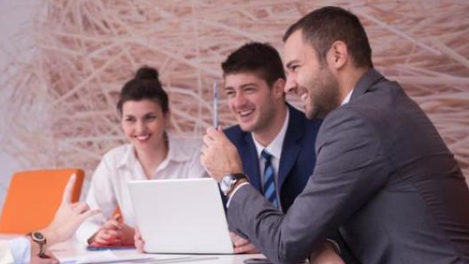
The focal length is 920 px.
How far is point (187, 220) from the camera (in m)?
2.863
